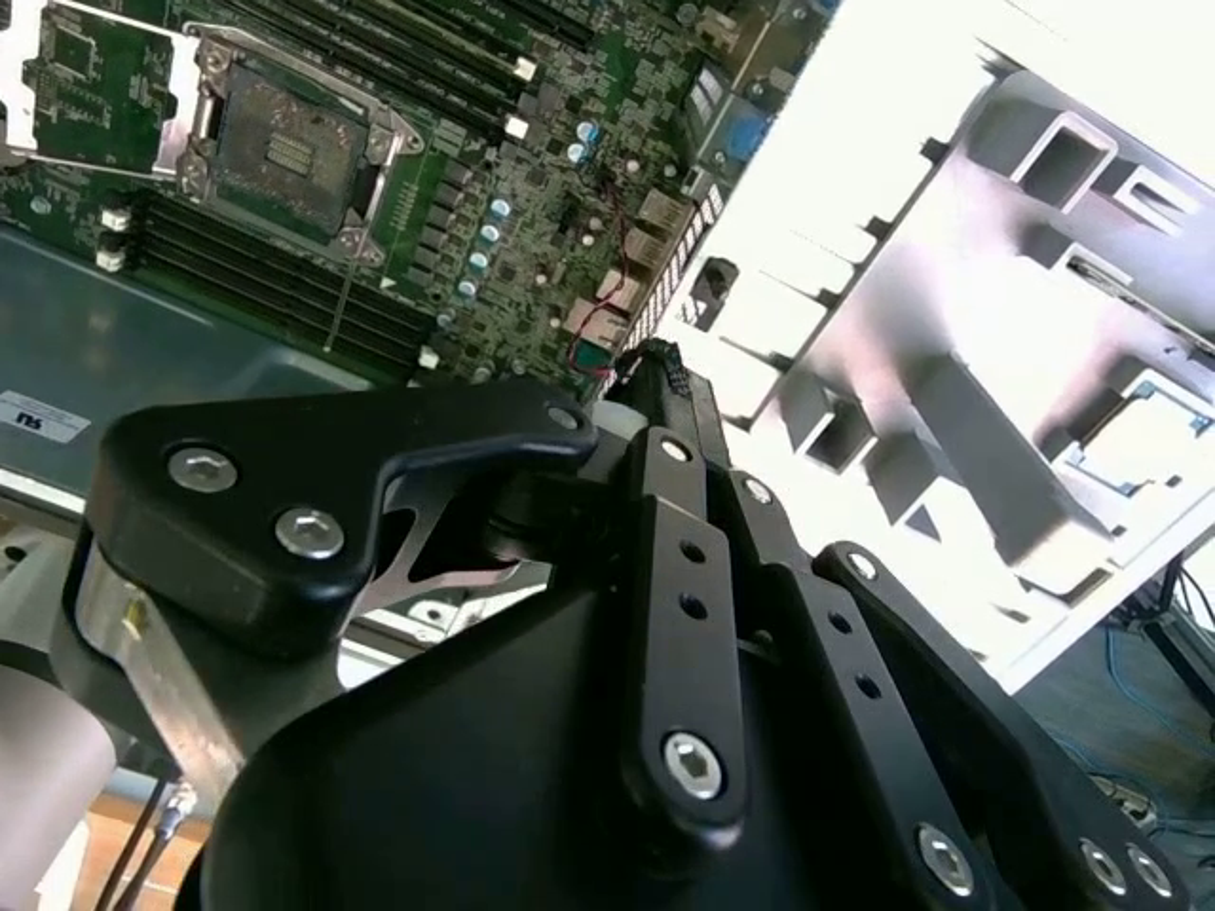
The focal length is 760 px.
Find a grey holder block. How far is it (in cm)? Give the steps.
Position in the image: (1052, 152)
Edge pixels: (985, 112), (1096, 182)
Size in the image = √((1096 − 985)² + (182 − 112)²) = 131 px
Actual size ≈ 5.6 cm
Depth = focal length × actual size ÷ size in the image = 760 × 5.6 ÷ 131 = 32.5 cm
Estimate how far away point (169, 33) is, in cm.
30.1
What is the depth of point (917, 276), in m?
0.358
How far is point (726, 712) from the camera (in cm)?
7.4
